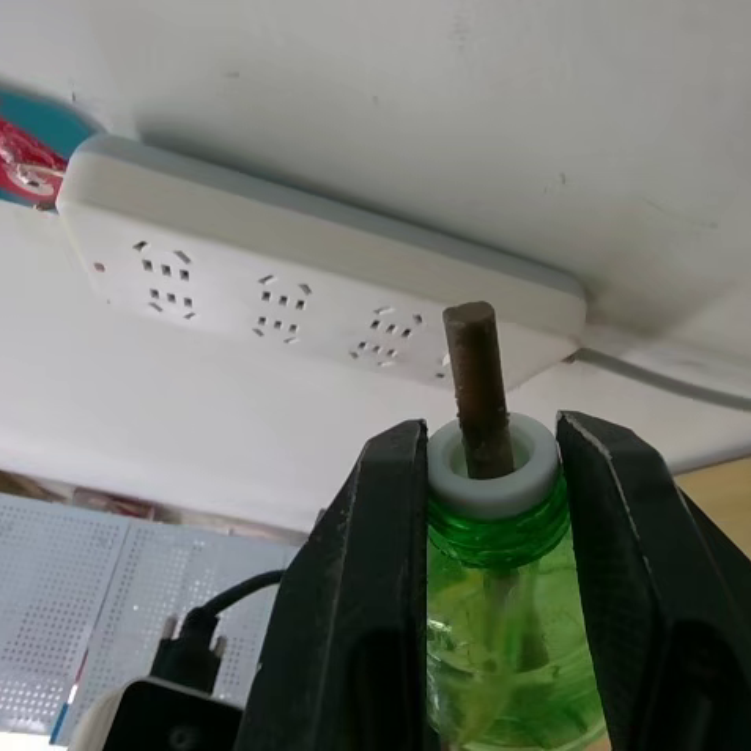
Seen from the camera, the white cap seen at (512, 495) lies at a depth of 9 centimeters.
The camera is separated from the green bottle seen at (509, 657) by 9 centimeters.
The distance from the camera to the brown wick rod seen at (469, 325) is 8 centimeters.
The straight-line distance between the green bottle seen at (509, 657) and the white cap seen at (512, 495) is 3 centimeters.
